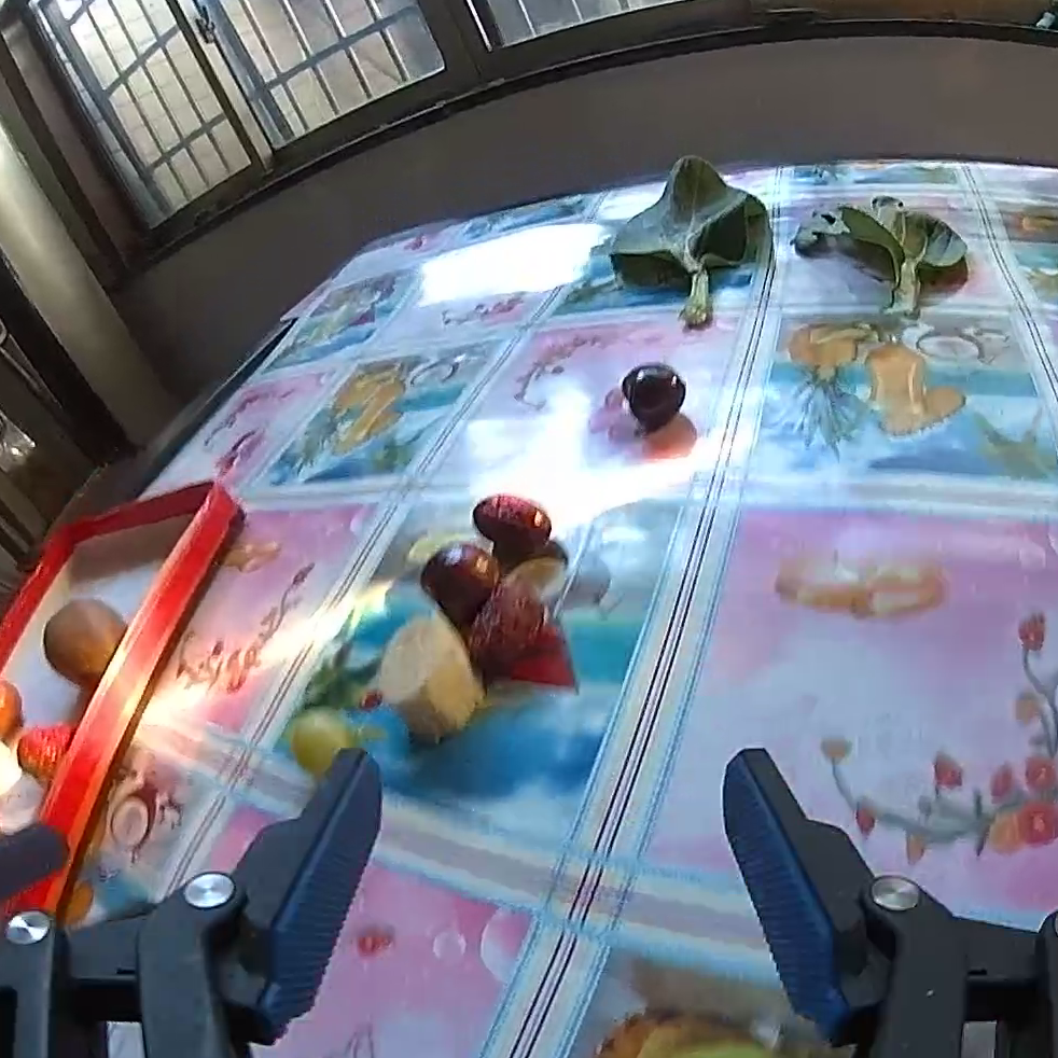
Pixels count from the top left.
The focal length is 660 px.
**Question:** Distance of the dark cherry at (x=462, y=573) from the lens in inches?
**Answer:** 8.5 inches

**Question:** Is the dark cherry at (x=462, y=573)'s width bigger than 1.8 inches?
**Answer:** no

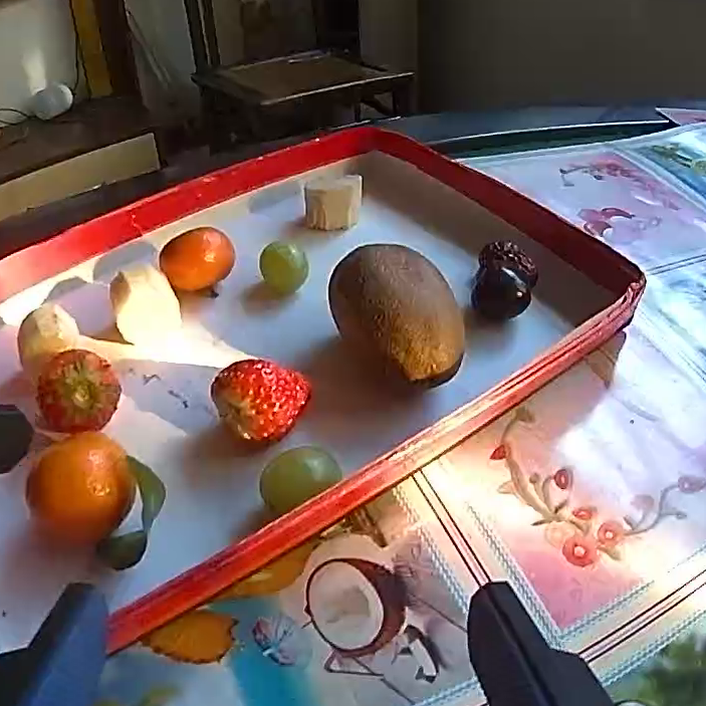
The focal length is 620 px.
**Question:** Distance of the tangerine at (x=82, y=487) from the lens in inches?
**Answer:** 6.7 inches

